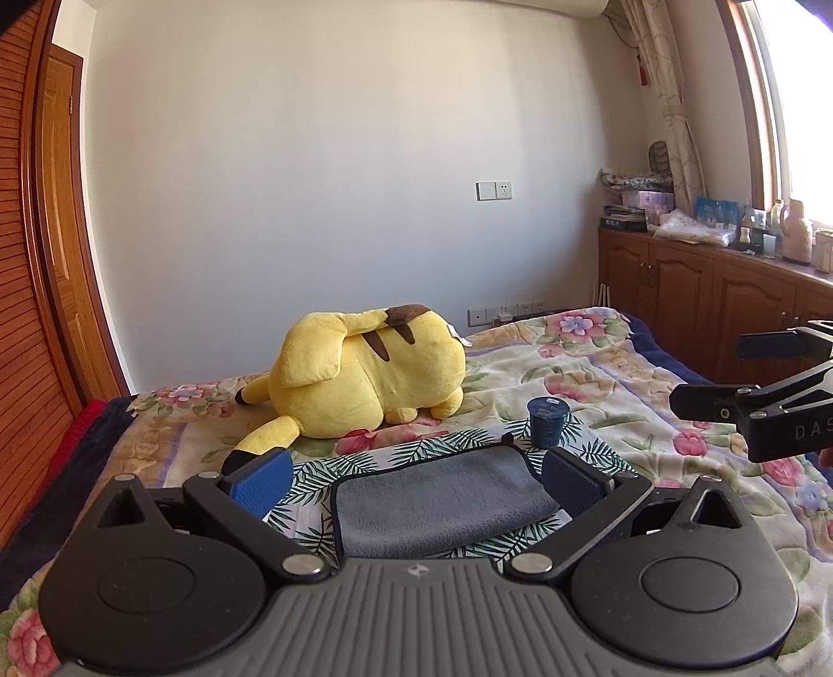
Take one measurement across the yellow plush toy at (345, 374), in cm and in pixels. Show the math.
Actual span ≈ 20.5 cm
Edge pixels: (334, 313), (356, 429)
Apparent span = √((356 - 334)² + (429 - 313)²) = 118 px
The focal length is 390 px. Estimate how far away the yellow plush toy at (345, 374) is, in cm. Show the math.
Depth = focal length × actual span / apparent span = 390 × 20.5 / 118 = 67.8 cm
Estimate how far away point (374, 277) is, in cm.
156.1
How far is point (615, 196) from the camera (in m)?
1.553
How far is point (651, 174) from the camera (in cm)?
150.2
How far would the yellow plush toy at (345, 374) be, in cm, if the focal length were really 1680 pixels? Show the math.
Depth = focal length × actual span / apparent span = 1680 × 20.5 / 118 = 291.9 cm
